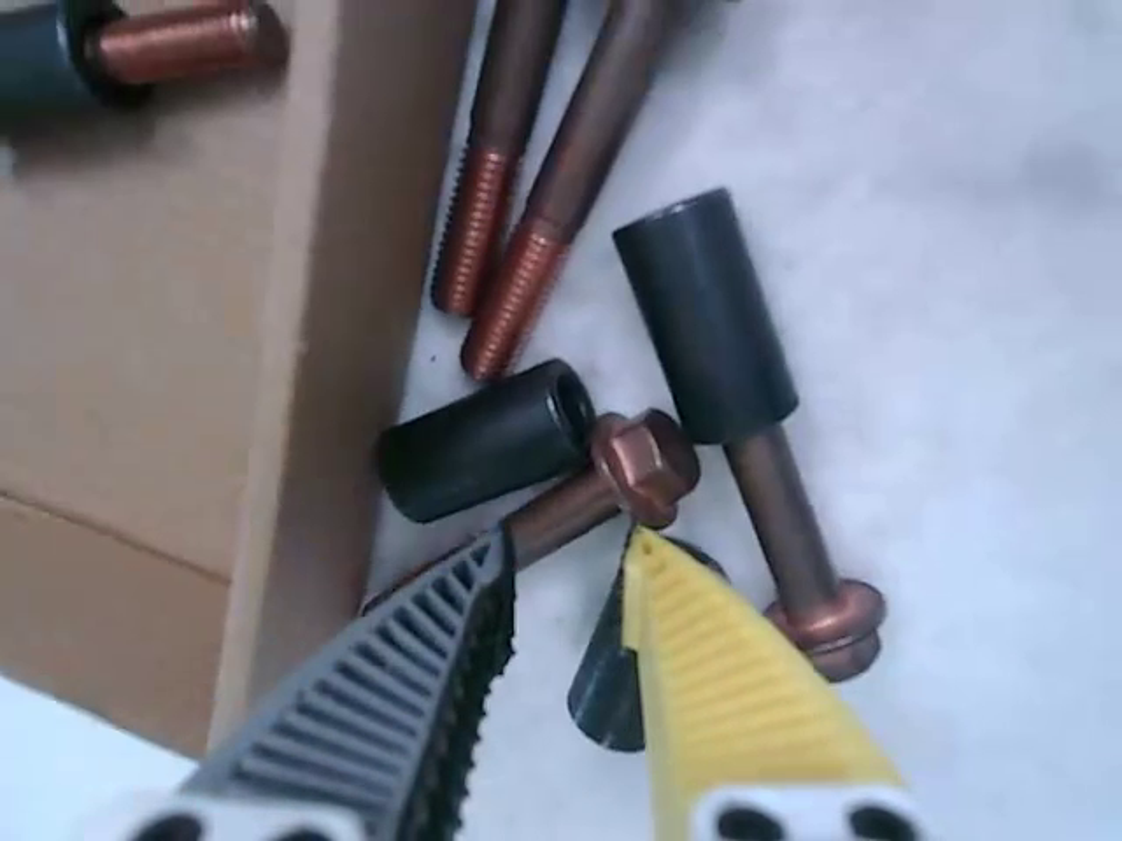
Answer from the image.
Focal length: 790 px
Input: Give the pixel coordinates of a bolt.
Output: (639,468)
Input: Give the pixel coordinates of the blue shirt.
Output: I can't find the blue shirt in this picture.
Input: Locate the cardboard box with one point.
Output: (325,298)
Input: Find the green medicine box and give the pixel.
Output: This image doesn't seem to have a green medicine box in it.
